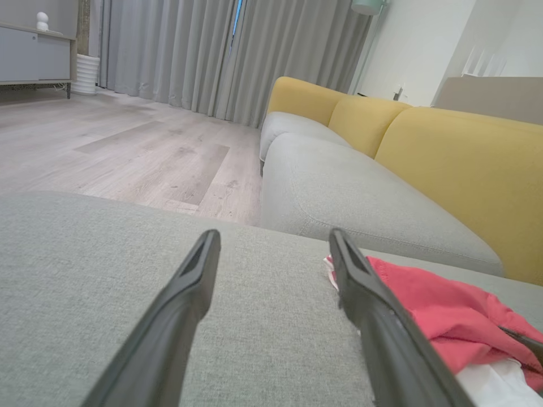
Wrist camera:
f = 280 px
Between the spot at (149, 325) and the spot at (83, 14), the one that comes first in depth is the spot at (149, 325).
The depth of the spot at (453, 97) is 1.54 m.
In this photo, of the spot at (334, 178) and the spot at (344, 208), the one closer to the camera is the spot at (344, 208).
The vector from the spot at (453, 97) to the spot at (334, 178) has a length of 1.25 m.
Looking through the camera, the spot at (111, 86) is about 3.32 m away.
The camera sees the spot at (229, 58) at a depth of 3.29 m.
